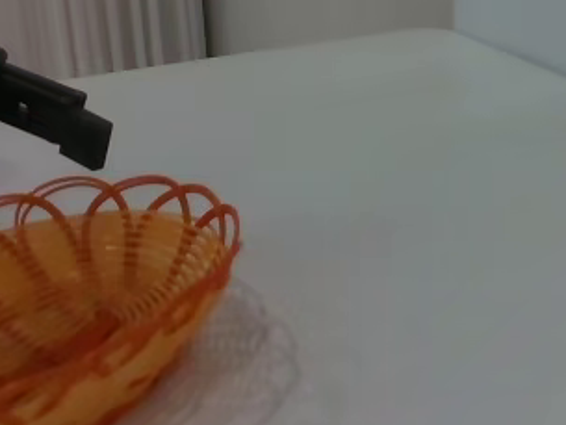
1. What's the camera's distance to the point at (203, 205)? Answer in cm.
57.0 cm
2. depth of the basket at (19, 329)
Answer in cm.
43.1 cm
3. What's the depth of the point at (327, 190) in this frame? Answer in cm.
58.1 cm
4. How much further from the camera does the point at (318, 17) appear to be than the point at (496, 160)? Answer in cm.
72.9 cm
